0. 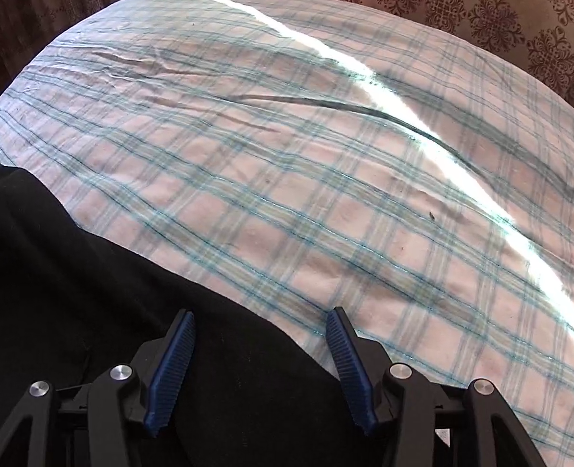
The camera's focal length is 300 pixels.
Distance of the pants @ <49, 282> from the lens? The depth at the pants @ <49, 282> is 10.0 cm.
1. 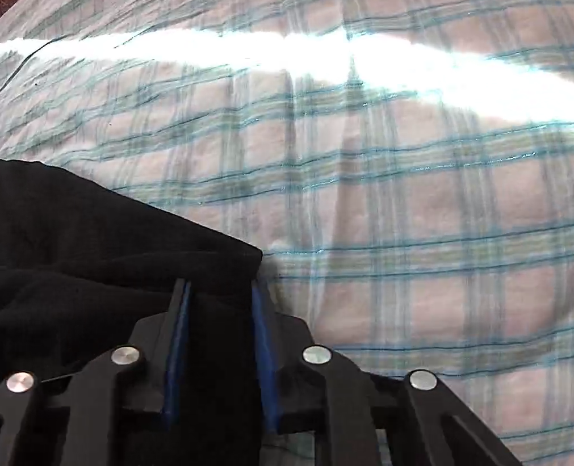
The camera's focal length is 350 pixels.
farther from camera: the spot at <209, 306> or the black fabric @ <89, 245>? Between the spot at <209, 306> and the black fabric @ <89, 245>, the more distant from the lens is the black fabric @ <89, 245>.
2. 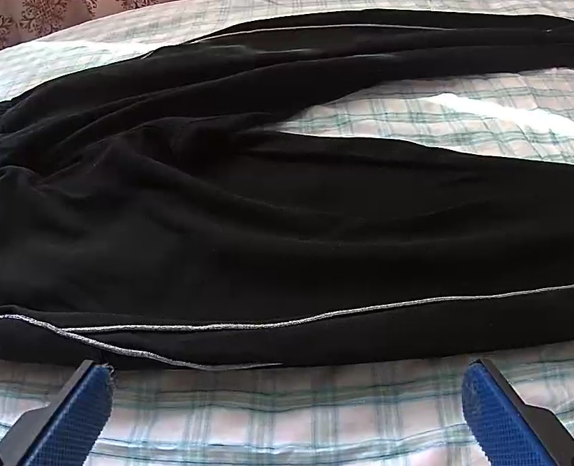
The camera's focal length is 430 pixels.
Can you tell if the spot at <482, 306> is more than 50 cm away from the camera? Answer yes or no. No.
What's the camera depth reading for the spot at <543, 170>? From the lens, the spot at <543, 170> is about 27.5 cm away.
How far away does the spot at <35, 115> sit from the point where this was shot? The distance from the camera to the spot at <35, 115> comes out to 37.7 cm.
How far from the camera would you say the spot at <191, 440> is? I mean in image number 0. The camera sees the spot at <191, 440> at a depth of 8.5 cm.
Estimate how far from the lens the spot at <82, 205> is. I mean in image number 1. The estimated depth of the spot at <82, 205> from the camera is 16.1 cm.
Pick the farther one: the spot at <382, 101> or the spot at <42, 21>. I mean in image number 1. Of the spot at <382, 101> and the spot at <42, 21>, the one with the larger depth is the spot at <42, 21>.
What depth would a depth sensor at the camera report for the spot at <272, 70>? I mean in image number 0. From where the picture was taken, the spot at <272, 70> is about 20.7 cm away.
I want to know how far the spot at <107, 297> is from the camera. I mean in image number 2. Looking through the camera, the spot at <107, 297> is about 25.3 cm away.
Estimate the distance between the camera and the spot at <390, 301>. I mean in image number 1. The picture puts the spot at <390, 301> at a depth of 11.2 cm.
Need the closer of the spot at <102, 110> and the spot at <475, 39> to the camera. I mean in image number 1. Comparing how far the spot at <102, 110> and the spot at <475, 39> are from the camera, the nearer is the spot at <475, 39>.
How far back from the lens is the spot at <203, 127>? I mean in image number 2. The estimated depth of the spot at <203, 127> from the camera is 31.8 cm.
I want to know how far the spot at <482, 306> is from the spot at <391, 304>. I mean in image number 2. A straight line from the spot at <482, 306> to the spot at <391, 304> would be 5.0 cm long.
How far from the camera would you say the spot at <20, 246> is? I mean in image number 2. The spot at <20, 246> appears at a camera distance of 28.1 cm.
